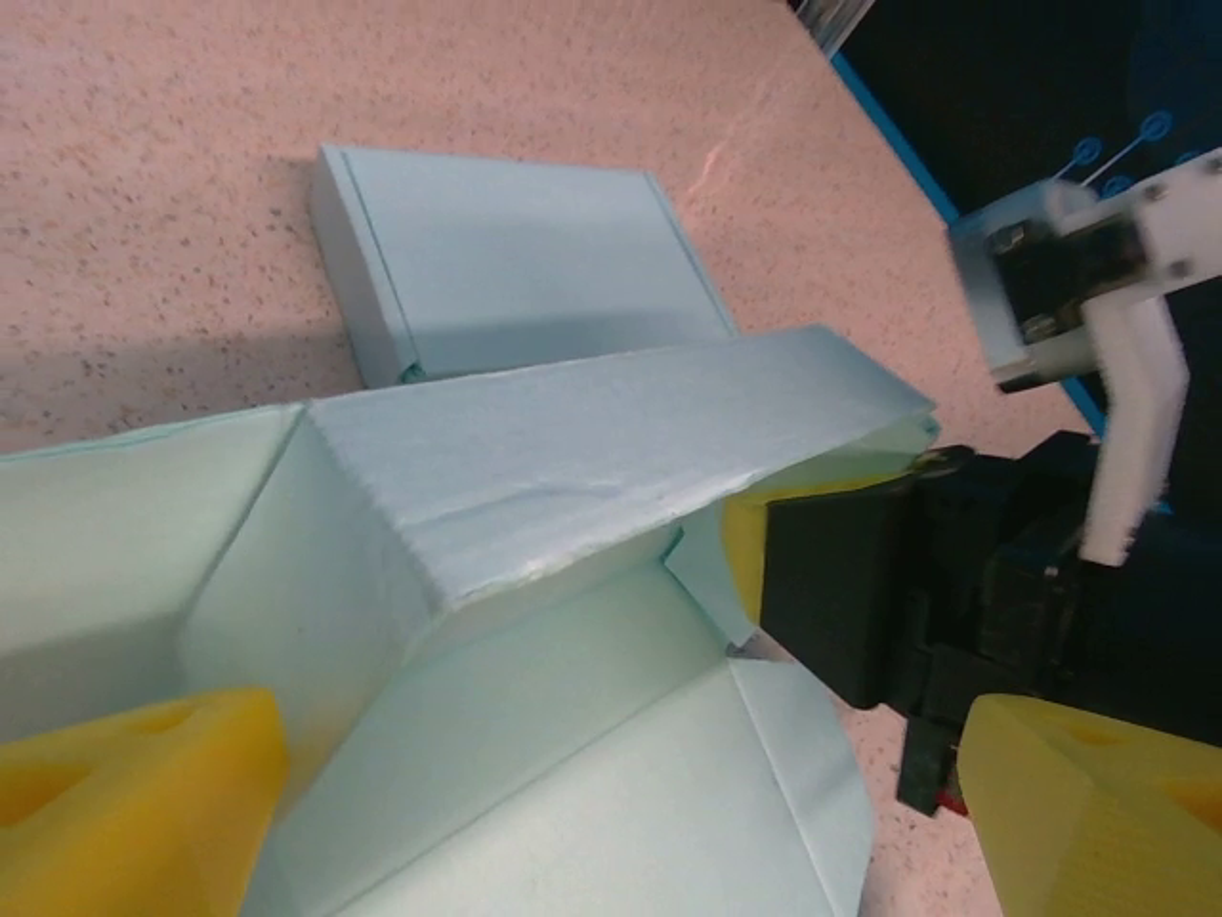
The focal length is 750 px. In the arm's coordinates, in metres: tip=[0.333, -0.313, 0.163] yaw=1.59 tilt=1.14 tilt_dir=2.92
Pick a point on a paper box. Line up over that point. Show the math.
Paper box: pixel (527, 734)
Spot straight below the gripper: (408, 835)
Error right in the image ~ 0.027 m
Error up in the image ~ 0.025 m
Image right, in the arm's axes = (cos(yaw), sin(yaw)) = (cos(1.59), sin(1.59)) = (-0.019, 1.000)
Image up, in the arm's axes = (-sin(yaw), cos(yaw)) = (-1.000, -0.019)
Move = error right * image right + error up * image up = 0.027 * (-0.019, 1.000) + 0.025 * (-1.000, -0.019) = (-0.026, 0.027) m
Goal = tip + move = (0.333, -0.313) + (-0.026, 0.027) = (0.307, -0.286) m
Length of the move = sqrt((-0.026)**2 + 0.027**2) = 0.037 m
Already lined up (within 0.02 m)? 0.037 >= 0.02, so no
